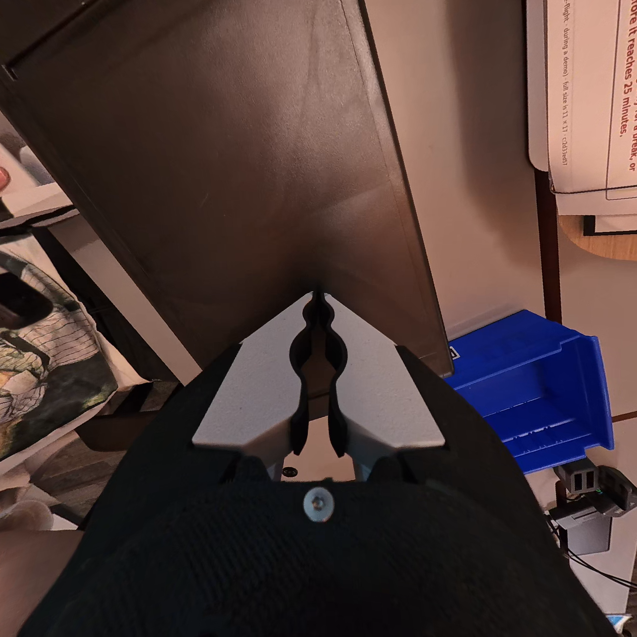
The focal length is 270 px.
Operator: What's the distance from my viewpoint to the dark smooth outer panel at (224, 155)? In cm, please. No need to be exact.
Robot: Roughly 12 cm
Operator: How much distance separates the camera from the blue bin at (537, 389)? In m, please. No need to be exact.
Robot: Roughly 0.45 m
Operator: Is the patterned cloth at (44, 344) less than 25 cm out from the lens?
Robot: No
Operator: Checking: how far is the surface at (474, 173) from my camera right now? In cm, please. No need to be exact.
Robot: Roughly 31 cm
